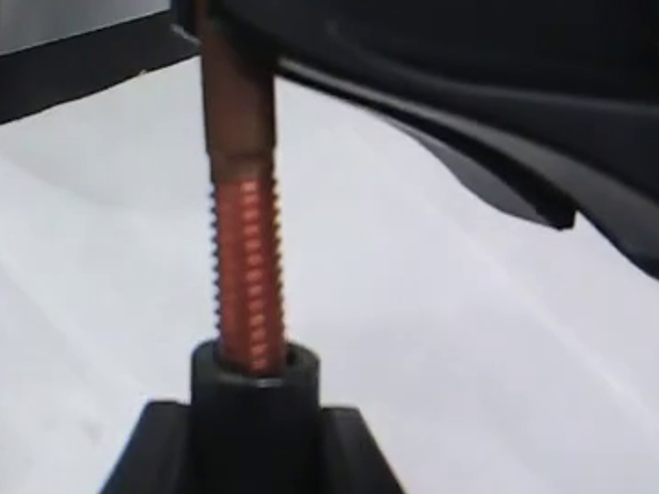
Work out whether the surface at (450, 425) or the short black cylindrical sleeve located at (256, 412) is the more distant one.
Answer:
surface at (450, 425)
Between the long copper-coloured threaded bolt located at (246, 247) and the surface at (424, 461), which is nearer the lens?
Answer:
long copper-coloured threaded bolt located at (246, 247)
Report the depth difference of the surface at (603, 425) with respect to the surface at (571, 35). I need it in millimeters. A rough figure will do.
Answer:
456
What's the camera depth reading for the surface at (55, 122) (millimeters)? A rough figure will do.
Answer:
563
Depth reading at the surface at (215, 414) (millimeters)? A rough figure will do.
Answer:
104
